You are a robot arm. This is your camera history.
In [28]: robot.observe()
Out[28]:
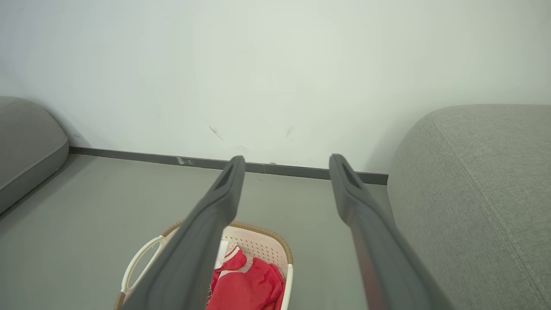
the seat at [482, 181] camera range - 26 centimetres.
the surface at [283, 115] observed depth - 60 centimetres.
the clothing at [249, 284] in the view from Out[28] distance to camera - 43 centimetres.
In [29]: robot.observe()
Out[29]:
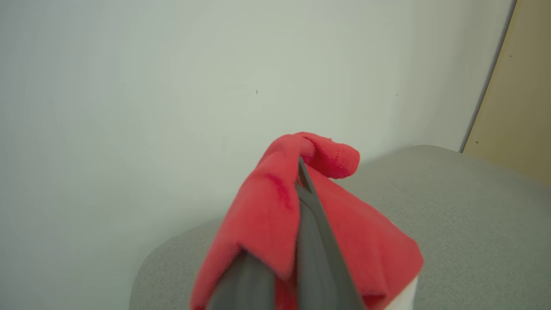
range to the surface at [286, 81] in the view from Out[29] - 43 centimetres.
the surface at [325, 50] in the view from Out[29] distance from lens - 43 centimetres.
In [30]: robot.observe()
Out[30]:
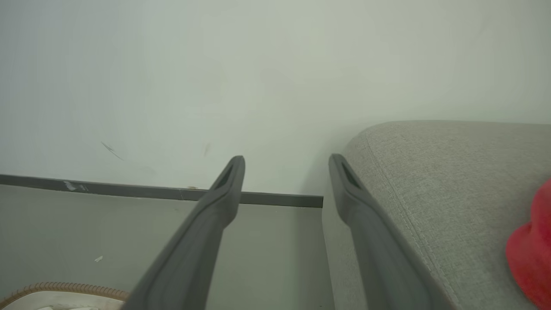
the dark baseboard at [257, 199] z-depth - 60 centimetres.
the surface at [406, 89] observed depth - 38 centimetres.
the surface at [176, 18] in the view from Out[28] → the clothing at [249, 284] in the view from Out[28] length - 64 centimetres.
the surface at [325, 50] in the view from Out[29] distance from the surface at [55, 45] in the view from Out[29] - 44 centimetres.
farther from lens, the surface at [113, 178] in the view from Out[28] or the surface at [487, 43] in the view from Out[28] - The surface at [113, 178] in the view from Out[28].
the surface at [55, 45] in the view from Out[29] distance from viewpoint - 27 centimetres.
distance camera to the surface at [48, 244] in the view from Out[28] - 61 centimetres.
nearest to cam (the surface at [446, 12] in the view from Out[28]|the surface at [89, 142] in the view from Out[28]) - The surface at [446, 12] in the view from Out[28].
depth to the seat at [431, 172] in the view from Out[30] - 22 centimetres.
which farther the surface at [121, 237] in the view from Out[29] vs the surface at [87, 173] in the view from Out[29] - The surface at [121, 237] in the view from Out[29].
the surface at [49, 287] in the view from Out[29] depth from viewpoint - 41 centimetres.
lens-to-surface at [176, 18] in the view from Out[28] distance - 50 centimetres.
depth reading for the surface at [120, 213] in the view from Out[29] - 41 centimetres.
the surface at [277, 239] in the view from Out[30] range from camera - 53 centimetres.
